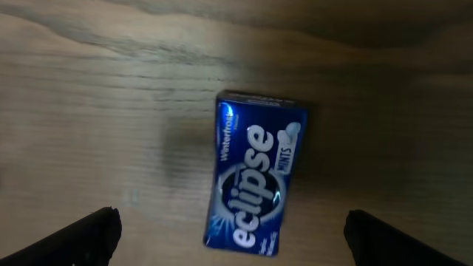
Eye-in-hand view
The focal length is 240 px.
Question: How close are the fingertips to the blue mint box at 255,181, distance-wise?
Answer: Approximately 0.6 inches.

